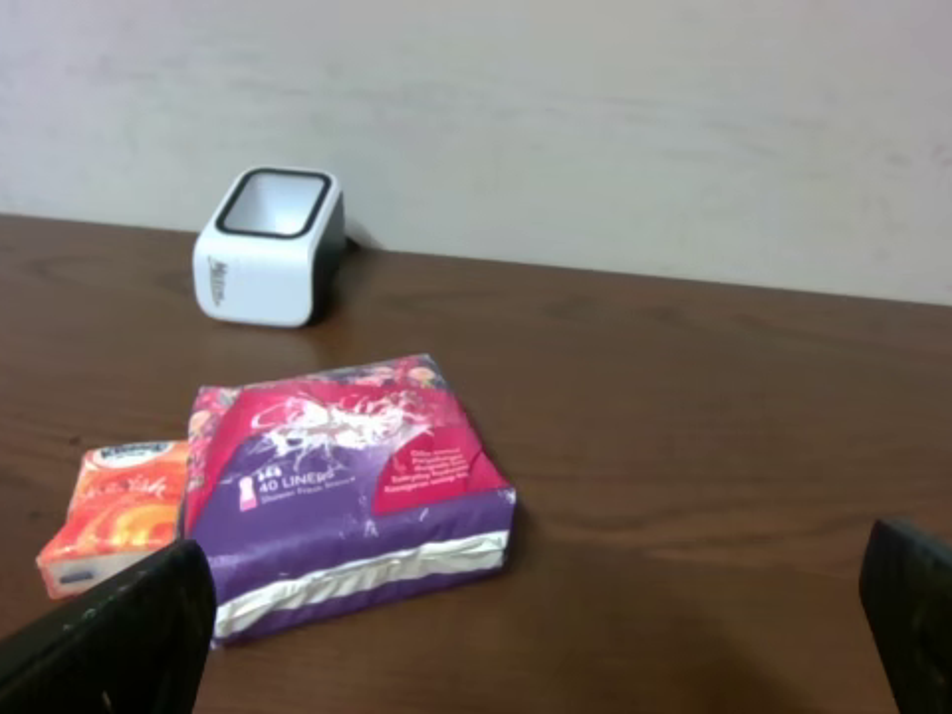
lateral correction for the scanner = left
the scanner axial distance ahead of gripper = 376mm
